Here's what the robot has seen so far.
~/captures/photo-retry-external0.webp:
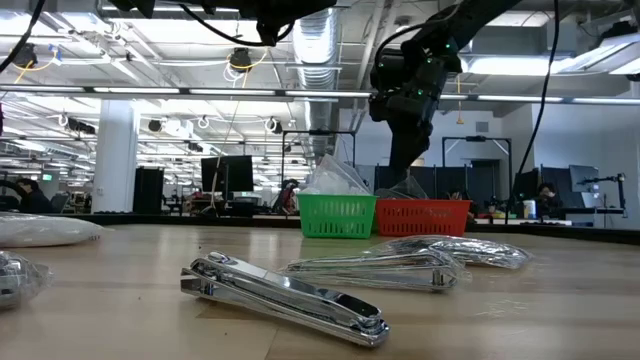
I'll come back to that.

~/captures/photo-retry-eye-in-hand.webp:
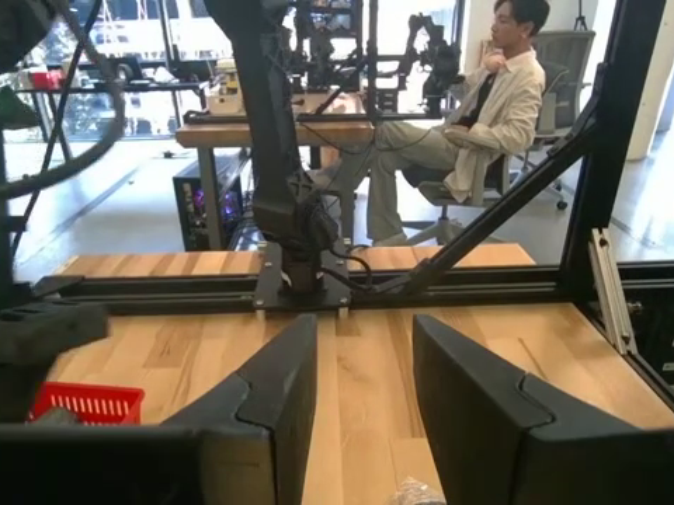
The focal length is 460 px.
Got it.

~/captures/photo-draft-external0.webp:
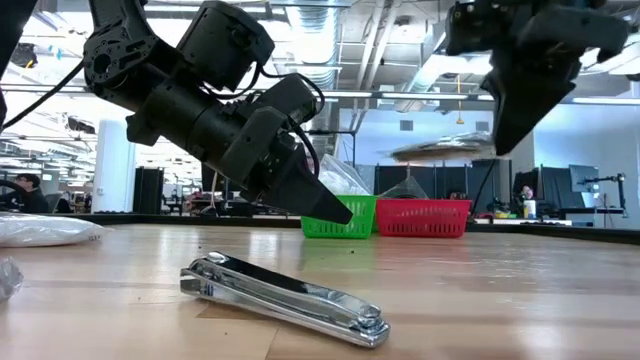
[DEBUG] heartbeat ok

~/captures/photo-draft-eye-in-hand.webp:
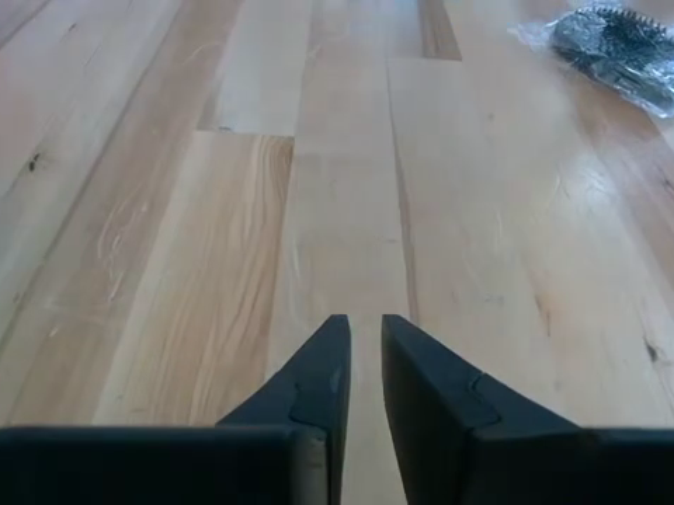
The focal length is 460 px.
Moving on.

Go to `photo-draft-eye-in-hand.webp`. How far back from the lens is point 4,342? 0.13 m from the camera.
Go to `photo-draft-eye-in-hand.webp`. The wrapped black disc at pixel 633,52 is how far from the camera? About 0.26 m.
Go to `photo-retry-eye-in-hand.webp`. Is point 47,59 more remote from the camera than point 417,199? Yes
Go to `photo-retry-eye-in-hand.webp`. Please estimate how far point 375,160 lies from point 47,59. About 3.22 m apart.
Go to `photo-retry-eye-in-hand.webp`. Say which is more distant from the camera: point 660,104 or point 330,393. Point 660,104 lies farther out.
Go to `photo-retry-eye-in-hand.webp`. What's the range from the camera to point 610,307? That's 0.53 m.
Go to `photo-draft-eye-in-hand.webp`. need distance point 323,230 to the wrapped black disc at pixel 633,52 Estimated: 0.22 m.
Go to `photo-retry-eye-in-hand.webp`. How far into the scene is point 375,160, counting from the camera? I'd estimate 2.22 m.
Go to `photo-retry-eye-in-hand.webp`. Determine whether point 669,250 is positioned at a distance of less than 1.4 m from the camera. No
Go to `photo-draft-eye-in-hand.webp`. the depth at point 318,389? That's 0.07 m.
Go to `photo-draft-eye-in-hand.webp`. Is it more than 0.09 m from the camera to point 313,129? Yes
